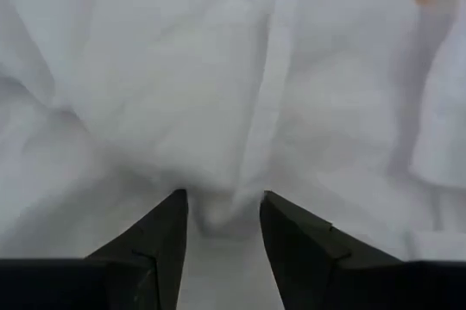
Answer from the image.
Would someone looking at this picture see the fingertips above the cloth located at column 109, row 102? no
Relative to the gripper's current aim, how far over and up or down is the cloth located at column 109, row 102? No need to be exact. left 5cm, up 4cm
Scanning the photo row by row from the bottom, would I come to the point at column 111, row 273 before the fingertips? yes
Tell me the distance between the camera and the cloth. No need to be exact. 13cm
